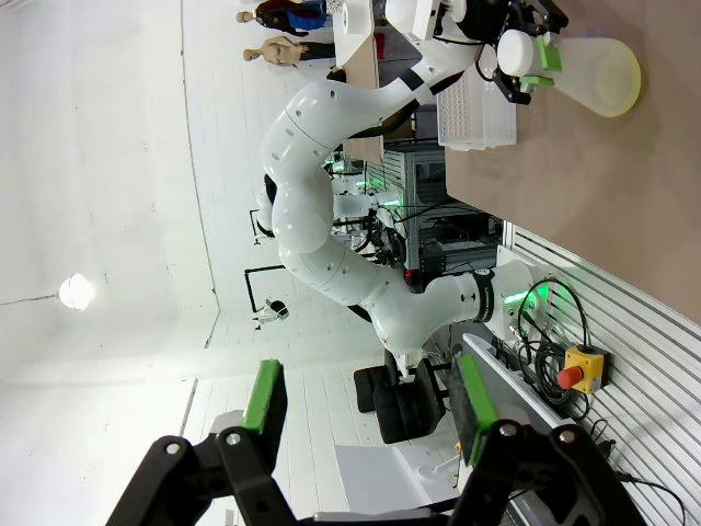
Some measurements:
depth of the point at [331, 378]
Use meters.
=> 3.664 m.
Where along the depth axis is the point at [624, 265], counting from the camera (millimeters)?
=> 433 mm.
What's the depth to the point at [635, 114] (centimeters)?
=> 36.9 cm.
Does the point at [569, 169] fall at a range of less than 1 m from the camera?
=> Yes.
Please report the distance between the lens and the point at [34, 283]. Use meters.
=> 4.259 m.
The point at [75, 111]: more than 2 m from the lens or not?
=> Yes.
